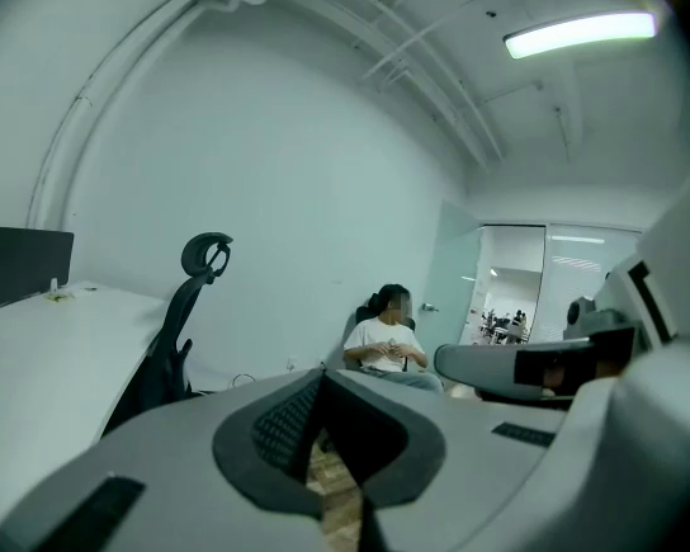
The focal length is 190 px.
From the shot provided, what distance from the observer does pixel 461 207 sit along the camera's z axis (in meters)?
2.571

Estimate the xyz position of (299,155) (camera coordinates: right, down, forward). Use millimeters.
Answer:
(-294, -840, 1174)

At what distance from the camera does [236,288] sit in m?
1.056

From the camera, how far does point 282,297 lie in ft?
4.103

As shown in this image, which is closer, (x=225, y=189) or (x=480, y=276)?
(x=225, y=189)

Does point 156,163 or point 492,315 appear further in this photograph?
point 492,315

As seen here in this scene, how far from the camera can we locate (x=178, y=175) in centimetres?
74.7

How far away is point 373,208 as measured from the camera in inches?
63.73

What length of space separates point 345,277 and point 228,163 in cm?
115.2

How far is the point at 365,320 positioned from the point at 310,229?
2.625ft

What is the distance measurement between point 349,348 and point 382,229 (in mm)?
1062

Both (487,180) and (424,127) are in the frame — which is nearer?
(424,127)

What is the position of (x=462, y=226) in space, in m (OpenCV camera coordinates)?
(1.602, -0.665, 2.403)

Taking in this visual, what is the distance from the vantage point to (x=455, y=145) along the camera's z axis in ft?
8.046

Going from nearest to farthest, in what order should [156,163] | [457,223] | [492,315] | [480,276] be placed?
[156,163]
[457,223]
[480,276]
[492,315]

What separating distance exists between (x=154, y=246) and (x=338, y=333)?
4.700 feet

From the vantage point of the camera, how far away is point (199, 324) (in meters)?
0.940

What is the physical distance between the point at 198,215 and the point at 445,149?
2.966 metres

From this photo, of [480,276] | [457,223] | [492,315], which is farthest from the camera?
[492,315]

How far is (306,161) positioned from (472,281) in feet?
8.856

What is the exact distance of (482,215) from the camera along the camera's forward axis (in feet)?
8.056

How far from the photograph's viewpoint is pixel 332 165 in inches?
52.60

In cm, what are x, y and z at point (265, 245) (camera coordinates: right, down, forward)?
(-49.7, -19.5, 113.3)
